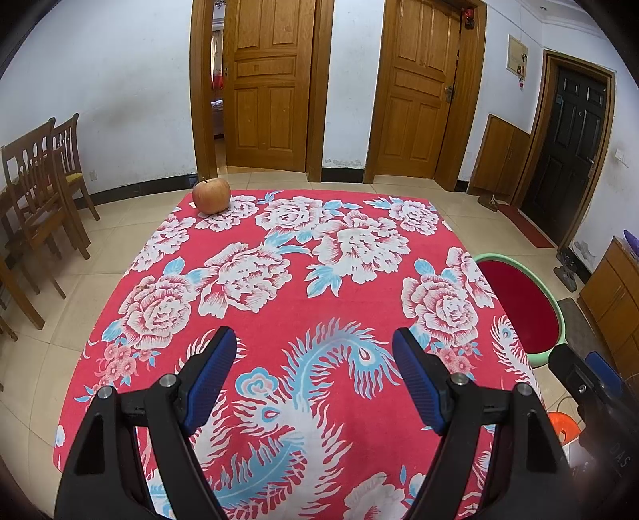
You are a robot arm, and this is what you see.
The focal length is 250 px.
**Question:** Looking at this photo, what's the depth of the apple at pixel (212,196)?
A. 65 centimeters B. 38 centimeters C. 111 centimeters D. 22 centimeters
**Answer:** B

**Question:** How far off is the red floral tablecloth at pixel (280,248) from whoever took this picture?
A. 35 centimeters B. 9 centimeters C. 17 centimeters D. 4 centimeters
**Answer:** A

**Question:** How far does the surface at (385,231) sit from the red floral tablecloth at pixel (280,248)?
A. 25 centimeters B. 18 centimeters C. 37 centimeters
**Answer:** B

